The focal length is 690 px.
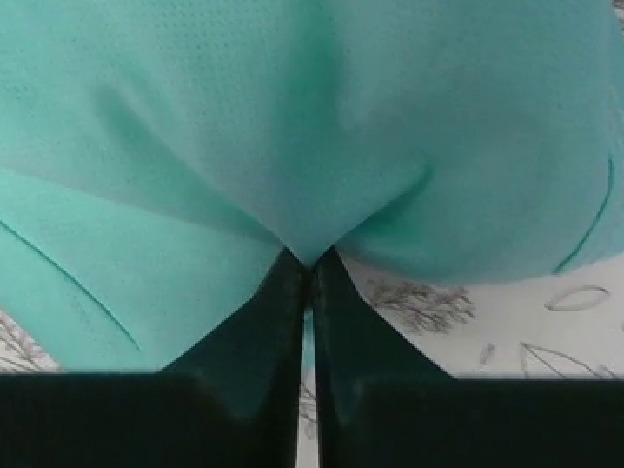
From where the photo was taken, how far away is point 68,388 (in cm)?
3.5

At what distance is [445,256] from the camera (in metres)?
0.142

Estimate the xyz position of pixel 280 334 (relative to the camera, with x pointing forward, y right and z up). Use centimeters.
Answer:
(9.5, -0.4, -1.4)

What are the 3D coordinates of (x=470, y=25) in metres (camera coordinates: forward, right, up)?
(0.113, 0.027, 0.035)

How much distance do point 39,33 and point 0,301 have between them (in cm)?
7.6

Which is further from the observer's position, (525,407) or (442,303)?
(442,303)

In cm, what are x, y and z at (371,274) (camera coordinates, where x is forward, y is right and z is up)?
(15.3, 1.3, -0.9)

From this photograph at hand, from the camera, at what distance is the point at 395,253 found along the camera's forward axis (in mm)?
144

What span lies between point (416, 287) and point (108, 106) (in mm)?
76

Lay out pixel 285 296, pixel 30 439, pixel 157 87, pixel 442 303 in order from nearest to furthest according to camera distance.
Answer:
pixel 30 439
pixel 285 296
pixel 157 87
pixel 442 303

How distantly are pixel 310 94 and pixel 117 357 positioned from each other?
3.56 inches

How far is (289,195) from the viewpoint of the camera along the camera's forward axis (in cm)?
13.8

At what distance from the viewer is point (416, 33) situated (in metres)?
0.116

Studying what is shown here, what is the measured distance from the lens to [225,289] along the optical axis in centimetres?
15.9

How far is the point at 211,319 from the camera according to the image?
16.4 cm

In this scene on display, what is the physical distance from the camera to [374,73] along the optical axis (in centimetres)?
12.3

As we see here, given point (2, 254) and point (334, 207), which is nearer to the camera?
point (334, 207)

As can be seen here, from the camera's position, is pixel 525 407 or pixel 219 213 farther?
pixel 219 213

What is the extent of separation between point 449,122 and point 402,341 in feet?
0.160

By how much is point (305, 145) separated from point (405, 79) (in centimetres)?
2.4

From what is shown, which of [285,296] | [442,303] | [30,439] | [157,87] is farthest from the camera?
[442,303]

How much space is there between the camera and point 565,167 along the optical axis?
0.126 m

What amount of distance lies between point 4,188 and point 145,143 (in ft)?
0.131
